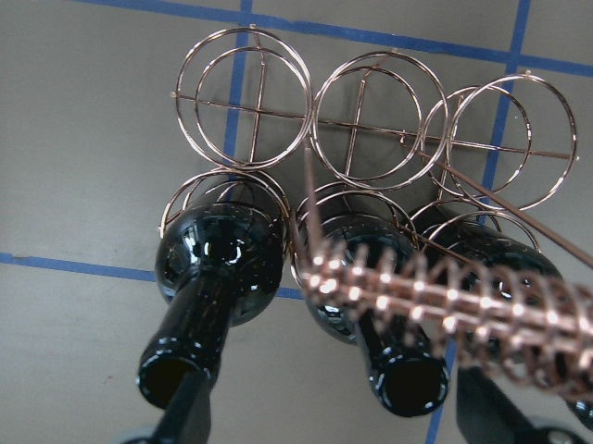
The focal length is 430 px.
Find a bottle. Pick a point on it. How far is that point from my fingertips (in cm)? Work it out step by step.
Where the fingertips would meet: at (330, 376), depth ≈ 16.0 cm
Bottle: at (220, 250), depth ≈ 21.9 cm
Forward = object depth - fingertip depth = 21.9 - 16.0 = 5.9 cm
Right of the fingertips ≈ -5.1 cm
Down from the fingertips ≈ -4.3 cm
Total distance = sqrt(forward^2 + right^2 + down^2) = sqrt(5.9^2 + (-5.1)^2 + (-4.3)^2) = 8.9 cm
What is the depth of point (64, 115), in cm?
37.6
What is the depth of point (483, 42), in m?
0.372
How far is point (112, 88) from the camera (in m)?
0.373
